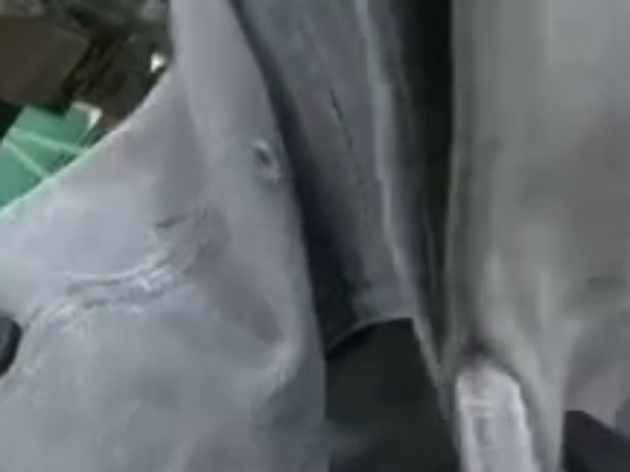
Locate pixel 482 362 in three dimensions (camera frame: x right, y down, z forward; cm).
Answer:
(1.6, 1.2, 8.9)

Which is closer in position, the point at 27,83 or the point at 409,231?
the point at 409,231

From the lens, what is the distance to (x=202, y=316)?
15.2 cm

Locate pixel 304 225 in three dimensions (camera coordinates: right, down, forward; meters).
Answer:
(-0.001, -0.001, 0.139)

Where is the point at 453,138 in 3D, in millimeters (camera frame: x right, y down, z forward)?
(14, -10, 96)

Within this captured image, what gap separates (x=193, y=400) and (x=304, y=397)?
0.066 feet

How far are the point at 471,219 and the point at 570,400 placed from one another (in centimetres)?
2.7

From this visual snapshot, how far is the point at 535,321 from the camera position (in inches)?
3.76

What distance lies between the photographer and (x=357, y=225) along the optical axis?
0.133 m

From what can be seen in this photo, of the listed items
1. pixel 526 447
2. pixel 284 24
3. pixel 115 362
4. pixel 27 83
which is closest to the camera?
pixel 526 447

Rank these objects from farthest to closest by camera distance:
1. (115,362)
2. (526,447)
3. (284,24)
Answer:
(115,362)
(284,24)
(526,447)

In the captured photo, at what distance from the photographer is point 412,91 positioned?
0.099 metres

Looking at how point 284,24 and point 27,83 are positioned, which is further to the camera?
point 27,83

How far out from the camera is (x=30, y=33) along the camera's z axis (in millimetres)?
610

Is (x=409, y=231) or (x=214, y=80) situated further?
(x=214, y=80)

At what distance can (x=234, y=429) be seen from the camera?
0.479 ft

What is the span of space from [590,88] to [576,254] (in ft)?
0.059

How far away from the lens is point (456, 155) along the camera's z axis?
0.095m

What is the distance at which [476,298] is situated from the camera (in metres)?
0.092

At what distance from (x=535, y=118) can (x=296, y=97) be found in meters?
0.045

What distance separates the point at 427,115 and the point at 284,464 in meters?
0.066

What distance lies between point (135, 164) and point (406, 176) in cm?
7.9

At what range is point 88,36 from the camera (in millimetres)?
638
